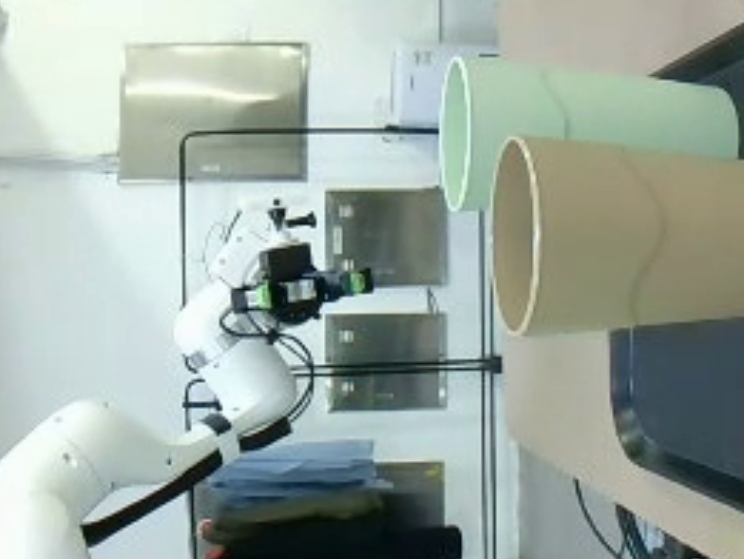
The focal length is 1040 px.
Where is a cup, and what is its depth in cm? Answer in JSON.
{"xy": [494, 98], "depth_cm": 51.6}
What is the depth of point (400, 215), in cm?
453.1
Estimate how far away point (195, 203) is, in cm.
442.6
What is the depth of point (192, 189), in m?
4.42
